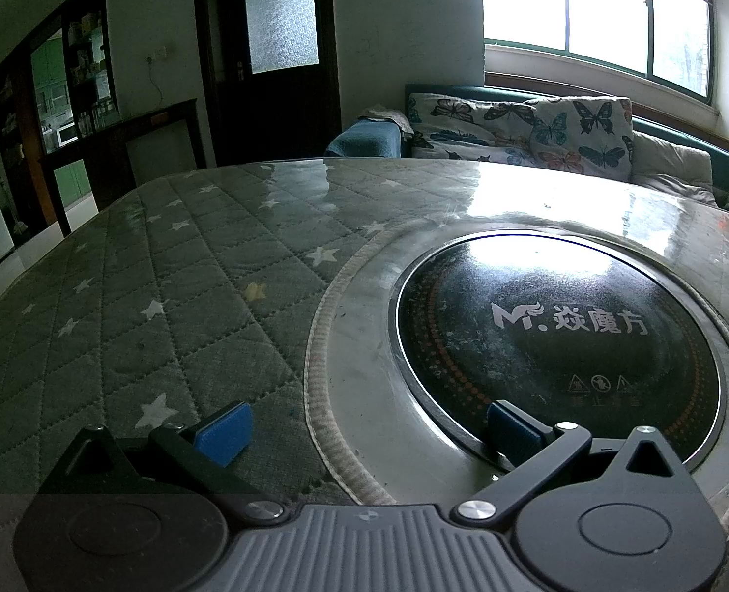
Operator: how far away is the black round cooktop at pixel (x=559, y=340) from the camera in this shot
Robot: 0.193m
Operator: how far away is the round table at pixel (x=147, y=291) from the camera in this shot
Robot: 0.257m
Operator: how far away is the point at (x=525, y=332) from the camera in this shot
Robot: 0.200m
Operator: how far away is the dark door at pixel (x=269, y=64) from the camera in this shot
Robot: 2.052m
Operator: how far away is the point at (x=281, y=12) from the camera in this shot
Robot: 1.803m
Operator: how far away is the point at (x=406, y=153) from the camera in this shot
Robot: 1.554m
